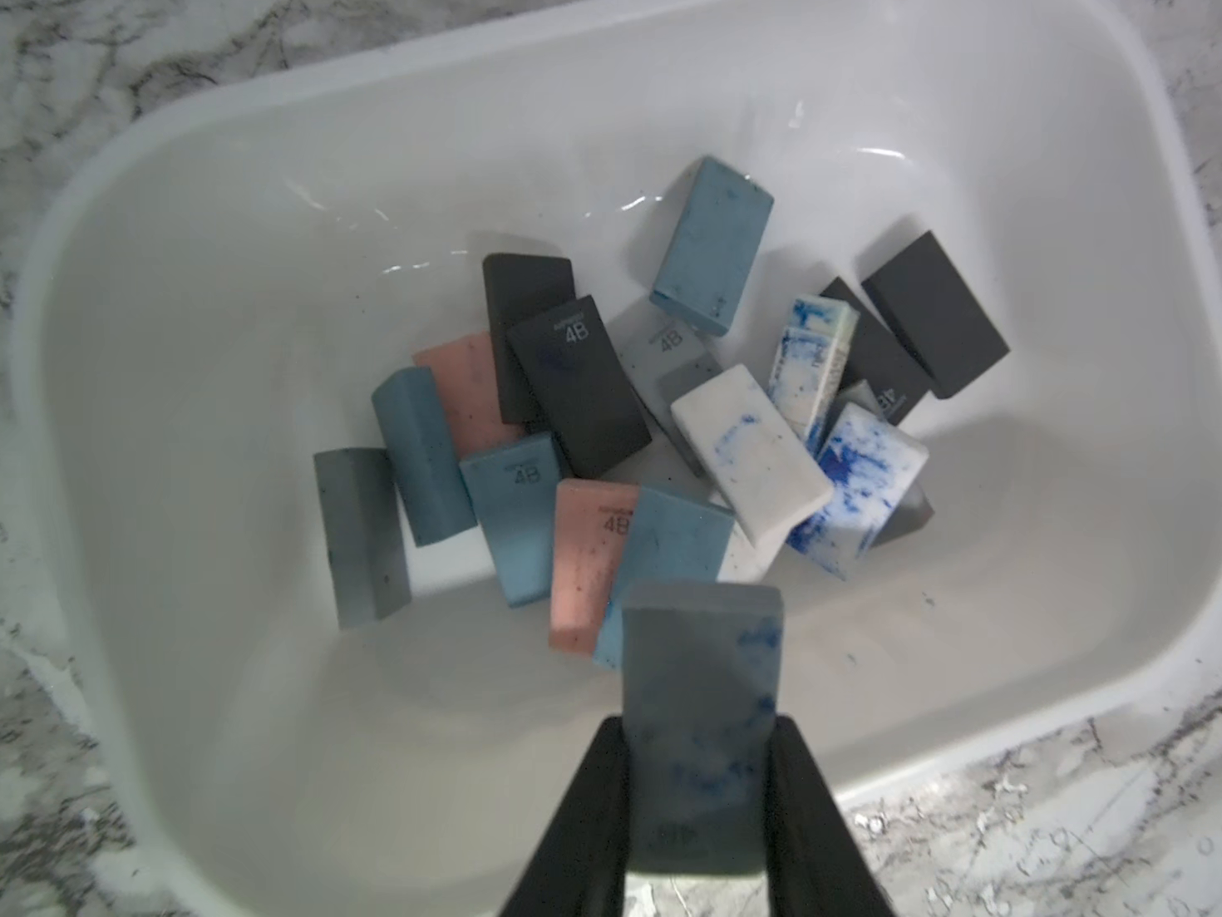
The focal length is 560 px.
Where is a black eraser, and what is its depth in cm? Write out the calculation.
Location: (560, 343)
Endpoints: (546, 310), (614, 465)
Span in the image = √((614 − 546)² + (465 − 310)²) = 169 px
True span ≈ 4.3 cm
Distance = focal length × true span ÷ span in the image = 560 × 4.3 ÷ 169 = 14.2 cm
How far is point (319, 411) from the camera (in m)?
0.160
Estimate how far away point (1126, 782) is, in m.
0.185
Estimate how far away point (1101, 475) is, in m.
0.157
